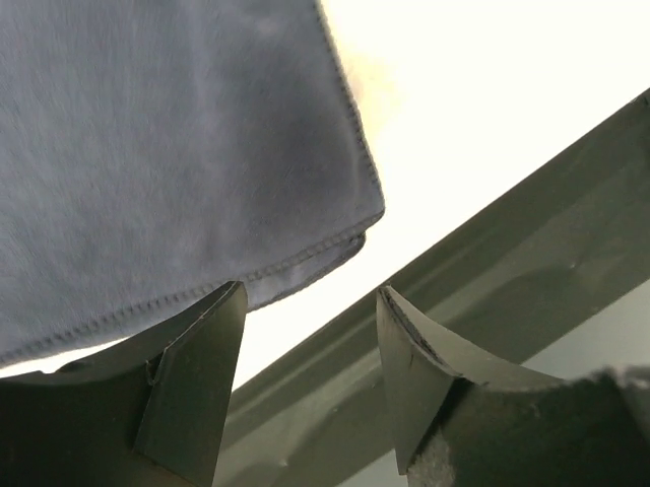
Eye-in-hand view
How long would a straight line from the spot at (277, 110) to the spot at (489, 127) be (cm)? 11 cm.
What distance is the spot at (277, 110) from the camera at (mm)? 184 mm.
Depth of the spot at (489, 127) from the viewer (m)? 0.21 m.
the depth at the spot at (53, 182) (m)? 0.18 m.
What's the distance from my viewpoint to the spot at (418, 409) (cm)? 8 cm.
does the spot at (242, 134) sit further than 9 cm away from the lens Yep.
